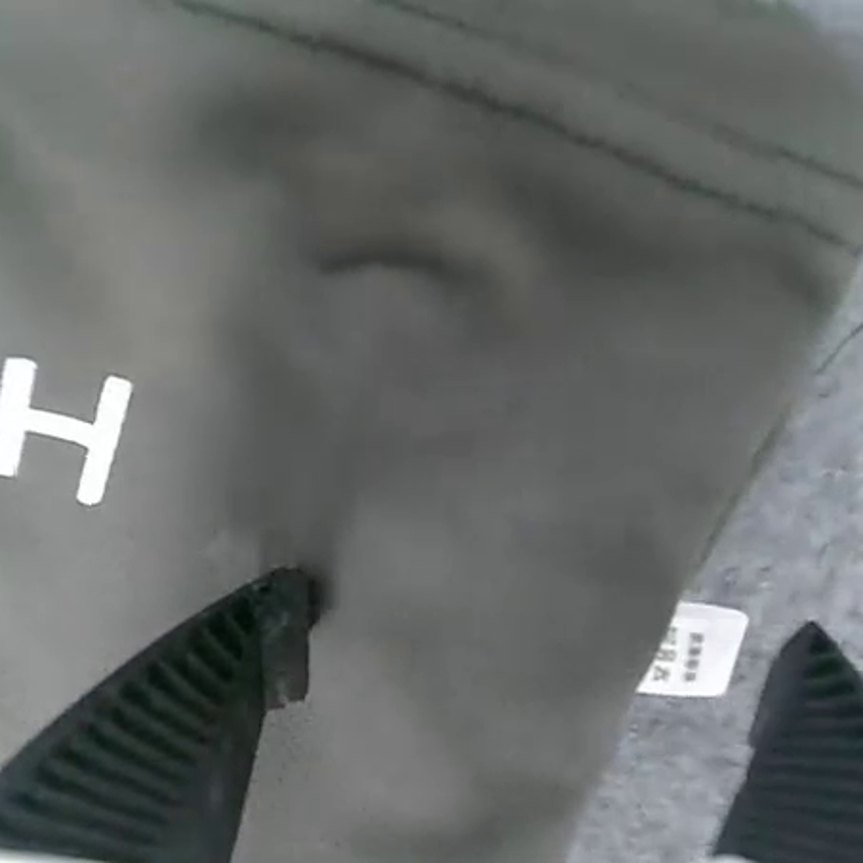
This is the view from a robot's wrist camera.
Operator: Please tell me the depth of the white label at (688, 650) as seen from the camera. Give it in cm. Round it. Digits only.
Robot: 15
